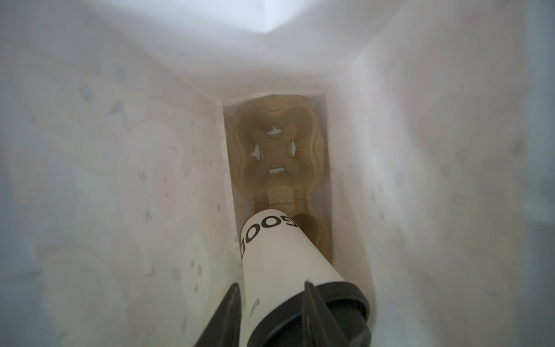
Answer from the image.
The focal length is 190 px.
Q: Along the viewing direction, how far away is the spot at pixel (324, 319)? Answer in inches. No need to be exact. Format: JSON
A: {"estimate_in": 3}
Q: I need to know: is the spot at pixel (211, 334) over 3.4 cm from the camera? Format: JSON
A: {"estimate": true}
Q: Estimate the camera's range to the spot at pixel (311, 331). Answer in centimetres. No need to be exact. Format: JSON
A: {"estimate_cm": 7}
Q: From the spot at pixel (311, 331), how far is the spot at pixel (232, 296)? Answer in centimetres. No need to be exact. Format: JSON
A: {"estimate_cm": 3}
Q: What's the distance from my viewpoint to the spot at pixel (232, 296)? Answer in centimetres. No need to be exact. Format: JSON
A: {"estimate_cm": 8}
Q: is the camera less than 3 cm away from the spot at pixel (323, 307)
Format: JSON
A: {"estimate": false}
